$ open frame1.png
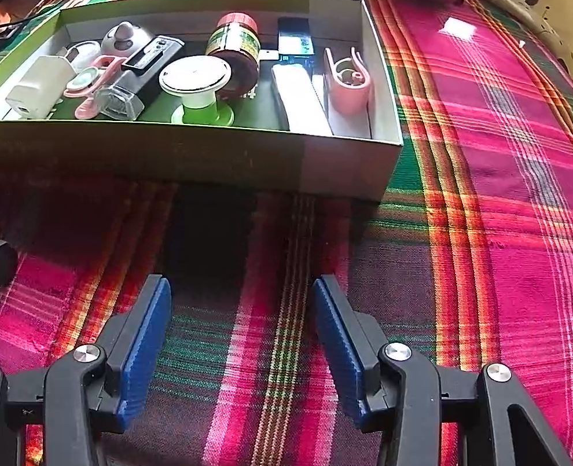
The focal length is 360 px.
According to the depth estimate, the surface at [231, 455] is 3.9 inches from the camera.
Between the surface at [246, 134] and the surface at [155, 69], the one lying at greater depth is the surface at [155, 69].
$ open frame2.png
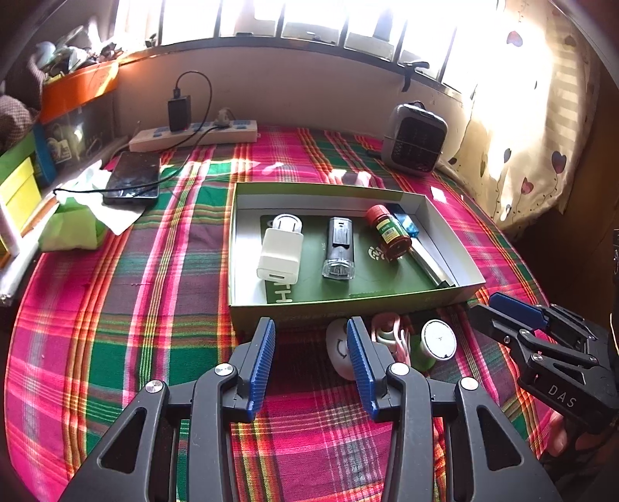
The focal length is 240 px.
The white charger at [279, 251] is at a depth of 7.5 inches.
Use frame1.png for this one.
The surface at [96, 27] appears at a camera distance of 8.7 inches.
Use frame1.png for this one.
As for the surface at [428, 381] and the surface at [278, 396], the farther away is the surface at [278, 396].
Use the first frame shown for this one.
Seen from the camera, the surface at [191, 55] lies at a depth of 8.4 inches.
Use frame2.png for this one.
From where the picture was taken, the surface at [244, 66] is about 14.7 inches away.
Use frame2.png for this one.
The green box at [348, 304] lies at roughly 6.3 inches from the camera.
